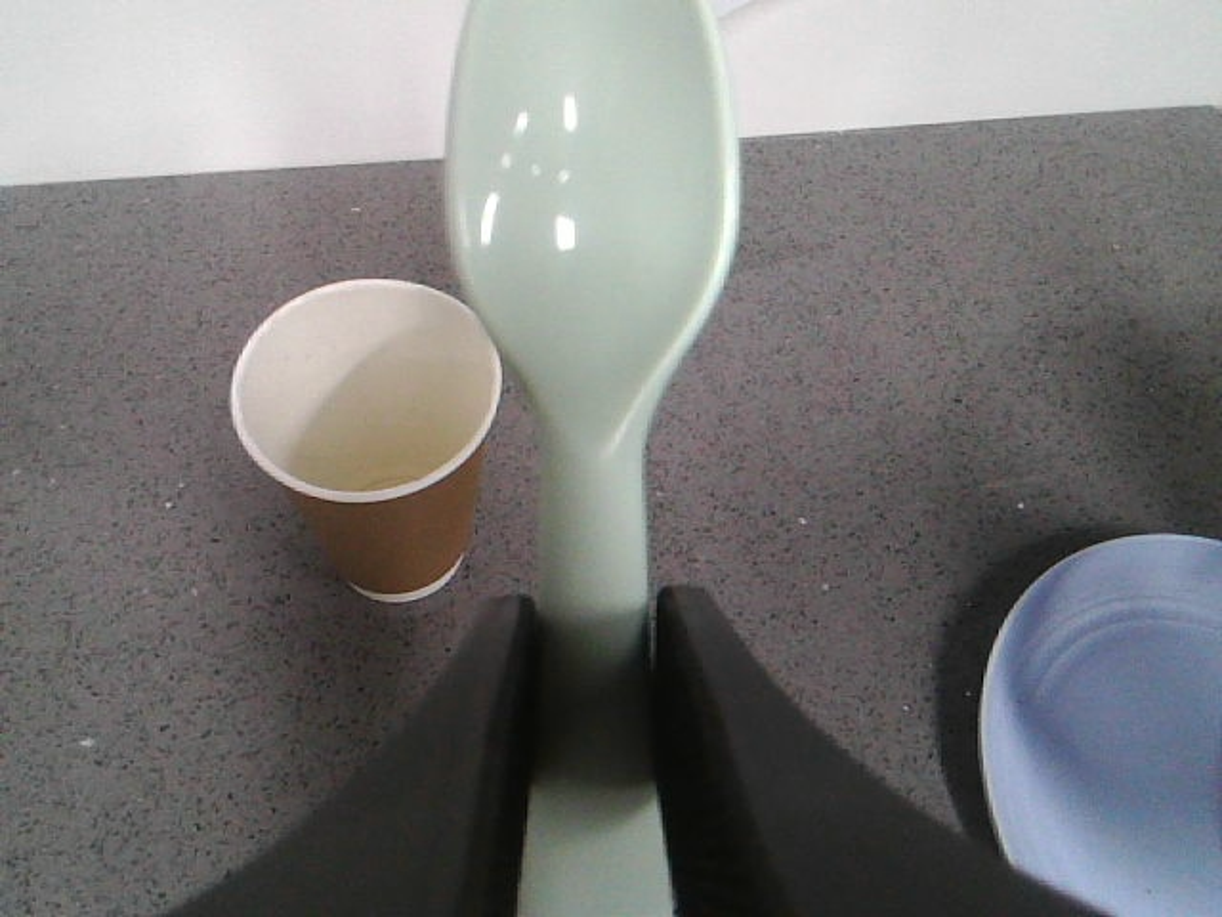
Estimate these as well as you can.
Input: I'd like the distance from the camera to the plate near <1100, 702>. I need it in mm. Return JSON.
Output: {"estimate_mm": 402}
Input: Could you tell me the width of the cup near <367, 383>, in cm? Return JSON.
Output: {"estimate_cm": 8.1}
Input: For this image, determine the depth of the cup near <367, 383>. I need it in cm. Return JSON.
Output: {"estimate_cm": 36.5}
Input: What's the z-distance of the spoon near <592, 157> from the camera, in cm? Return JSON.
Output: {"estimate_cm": 11.8}
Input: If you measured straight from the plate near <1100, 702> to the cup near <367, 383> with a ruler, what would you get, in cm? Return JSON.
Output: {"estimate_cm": 33.0}
